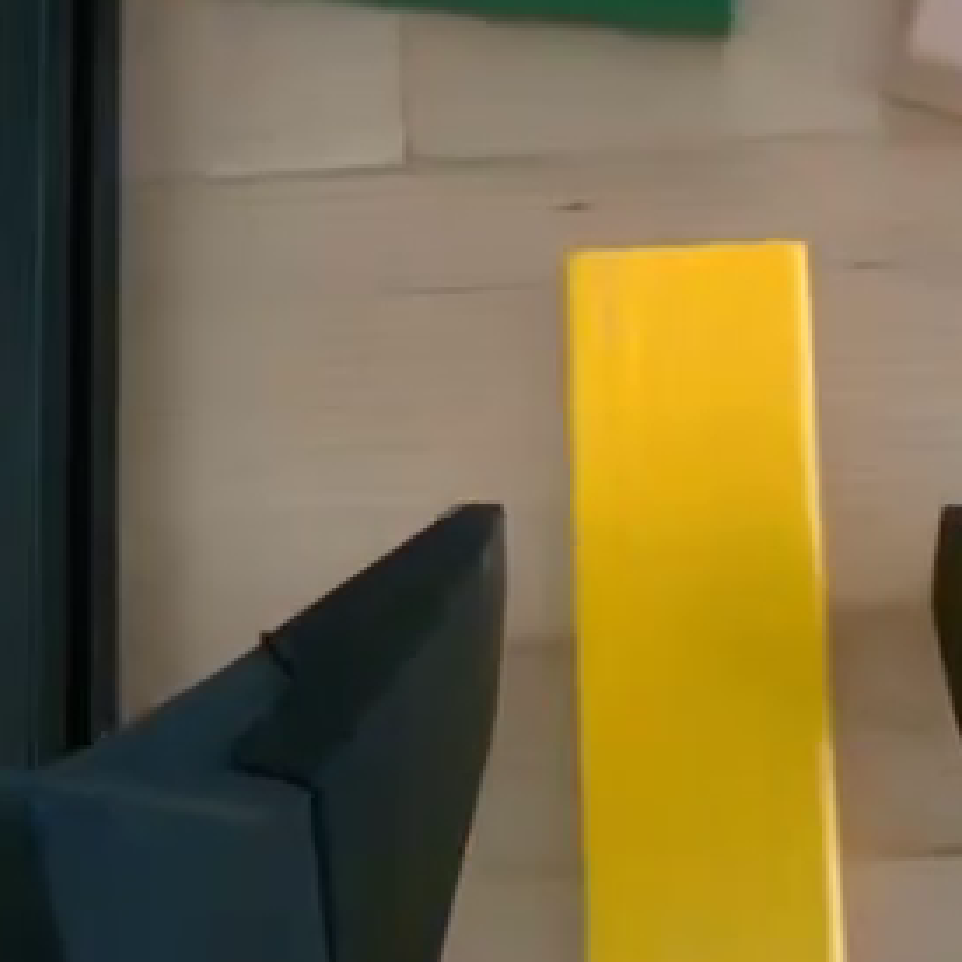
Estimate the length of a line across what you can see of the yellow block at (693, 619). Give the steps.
Physical span ≈ 3.1 cm
Edges: (576, 624), (827, 615)
Apparent span = sqrt((827 - 576)^2 + (624 - 615)^2) = 251 px
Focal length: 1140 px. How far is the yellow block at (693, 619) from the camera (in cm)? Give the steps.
Distance = focal length * physical span / apparent span = 1140 * 3.1 / 251 = 14.1 cm
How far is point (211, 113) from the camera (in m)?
0.160
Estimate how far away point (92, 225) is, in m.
0.151
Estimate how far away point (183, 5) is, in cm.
16.2
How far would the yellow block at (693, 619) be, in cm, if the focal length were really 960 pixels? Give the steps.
Distance = focal length * physical span / apparent span = 960 * 3.1 / 251 = 11.9 cm
